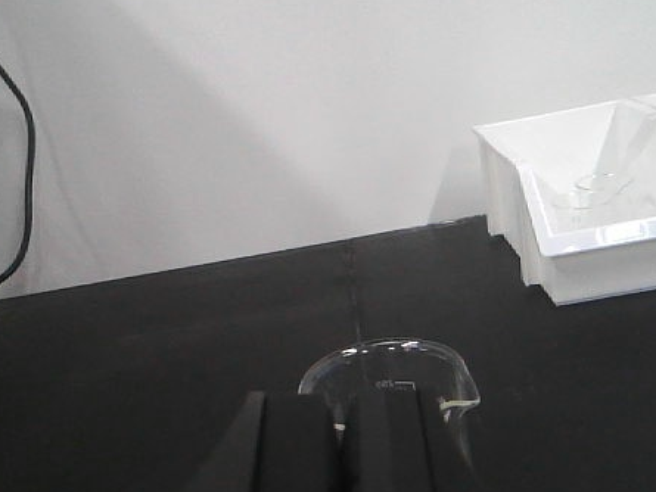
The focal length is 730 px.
Operator: How far would I have to move to get from pixel [401, 184] to pixel [593, 142] in a straight line, in millimetres?
Robot: 208 mm
Operator: Estimate the distance from the camera to pixel [75, 470]. Report lengths in millimetres.
Robot: 493 mm
Operator: Depth reading at pixel [593, 142], in millimetres?
Robot: 741 mm
Operator: Guess how far pixel [148, 67] is from the lens. Report lengths in millimetres.
Robot: 787 mm
Operator: Along the camera's optical axis, how much farther is pixel [401, 184] than pixel [52, 383], in millimetres?
Robot: 199 mm
